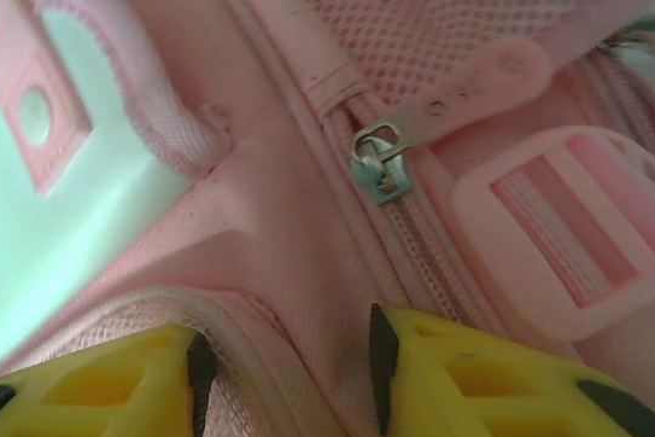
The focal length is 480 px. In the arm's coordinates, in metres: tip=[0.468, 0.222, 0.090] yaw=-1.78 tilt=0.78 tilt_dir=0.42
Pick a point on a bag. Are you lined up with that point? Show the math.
Bag: pixel (241, 105)
Where the gripper would land if it went straight down: (291, 335)
Gap right in the picture ≈ -0.015 m
Gap up in the picture ≈ 0.049 m
Picture right, in the arm's axes = (cos(yaw), sin(yaw)) = (cos(-1.78), sin(-1.78)) = (-0.208, -0.978)
Picture up, in the arm's axes = (-sin(yaw), cos(yaw)) = (0.978, -0.208)
Move = gap right × picture right + gap up × picture up = -0.015 × (-0.208, -0.978) + 0.049 × (0.978, -0.208) = (0.051, 0.004) m
New position = tip + move = (0.468, 0.222) + (0.051, 0.004) = (0.519, 0.226) m
Distance to move = √(0.051² + 0.004²) = 0.051 m
Lined up (within 0.02 m)? 0.051 ≥ 0.02, so no
